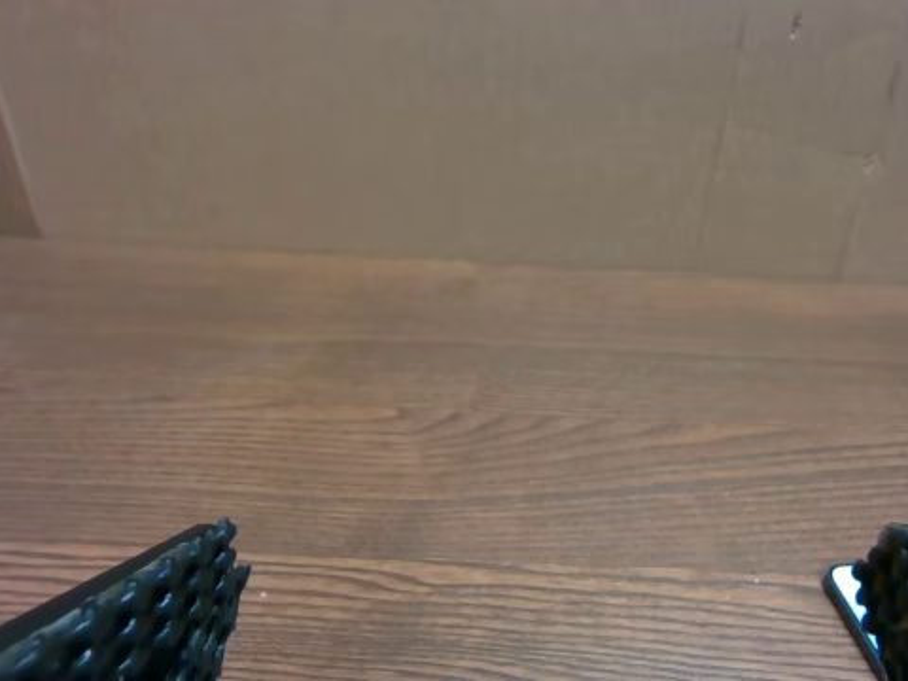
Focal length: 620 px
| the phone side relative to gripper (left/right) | Right. |
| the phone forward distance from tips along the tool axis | 140 mm. |
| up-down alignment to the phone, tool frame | Down by 161 mm. |
